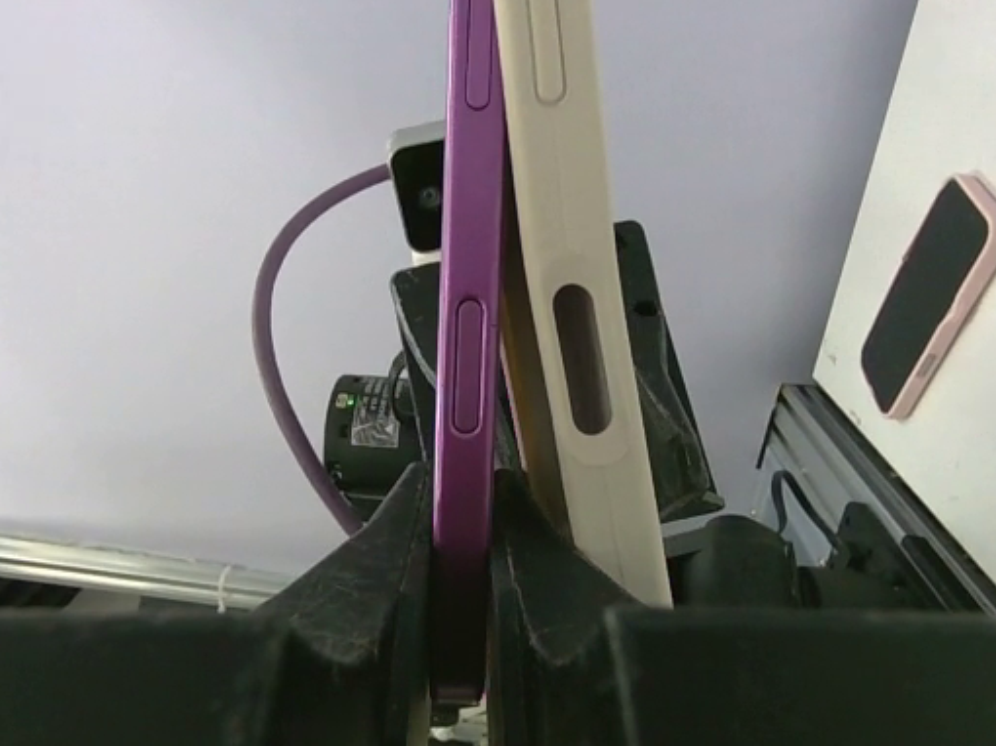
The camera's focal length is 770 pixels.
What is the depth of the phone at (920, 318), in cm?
48.4
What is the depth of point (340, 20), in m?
0.612
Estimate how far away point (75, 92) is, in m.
0.648
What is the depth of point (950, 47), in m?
0.499
